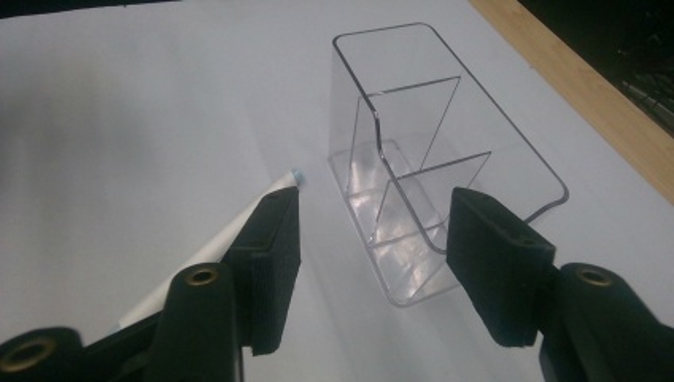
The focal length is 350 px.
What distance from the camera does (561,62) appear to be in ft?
1.285

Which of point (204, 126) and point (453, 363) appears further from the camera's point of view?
point (204, 126)

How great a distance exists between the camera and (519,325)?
0.066 m

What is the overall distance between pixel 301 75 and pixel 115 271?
21.6 centimetres

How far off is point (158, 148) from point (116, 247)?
81 mm

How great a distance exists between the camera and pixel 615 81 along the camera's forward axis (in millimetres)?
1458

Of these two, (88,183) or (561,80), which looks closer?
(88,183)

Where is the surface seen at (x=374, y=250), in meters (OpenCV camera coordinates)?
(0.024, 0.039, 0.228)

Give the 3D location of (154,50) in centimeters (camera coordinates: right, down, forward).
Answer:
(-17.1, -13.1, 32.1)

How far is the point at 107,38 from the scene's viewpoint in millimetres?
323

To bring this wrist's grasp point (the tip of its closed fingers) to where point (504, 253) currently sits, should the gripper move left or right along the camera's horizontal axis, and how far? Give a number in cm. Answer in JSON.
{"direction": "right", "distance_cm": 2.4}

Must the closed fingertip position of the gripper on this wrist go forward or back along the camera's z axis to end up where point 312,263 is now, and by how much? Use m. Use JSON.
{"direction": "forward", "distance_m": 0.110}

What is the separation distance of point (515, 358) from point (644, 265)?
0.415 ft

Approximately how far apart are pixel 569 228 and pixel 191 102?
1.026ft

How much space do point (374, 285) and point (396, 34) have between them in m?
0.151

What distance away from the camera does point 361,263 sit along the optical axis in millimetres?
225

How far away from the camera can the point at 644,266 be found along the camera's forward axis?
239 millimetres

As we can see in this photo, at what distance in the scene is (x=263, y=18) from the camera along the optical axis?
0.363 m

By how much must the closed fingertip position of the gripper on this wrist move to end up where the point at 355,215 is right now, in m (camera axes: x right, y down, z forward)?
(0.004, 0.011, 0.131)

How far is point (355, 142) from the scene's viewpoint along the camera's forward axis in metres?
0.200

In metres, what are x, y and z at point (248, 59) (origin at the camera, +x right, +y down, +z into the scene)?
(-0.083, -0.123, 0.325)

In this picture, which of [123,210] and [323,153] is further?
[323,153]

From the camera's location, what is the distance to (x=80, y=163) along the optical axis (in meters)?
0.249

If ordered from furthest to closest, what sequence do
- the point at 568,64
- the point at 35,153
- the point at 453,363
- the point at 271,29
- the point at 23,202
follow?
the point at 568,64, the point at 271,29, the point at 35,153, the point at 23,202, the point at 453,363

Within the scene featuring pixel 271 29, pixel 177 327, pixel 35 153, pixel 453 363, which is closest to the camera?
pixel 177 327

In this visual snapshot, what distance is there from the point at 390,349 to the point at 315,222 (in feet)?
0.304

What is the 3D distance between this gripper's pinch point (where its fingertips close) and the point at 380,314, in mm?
119
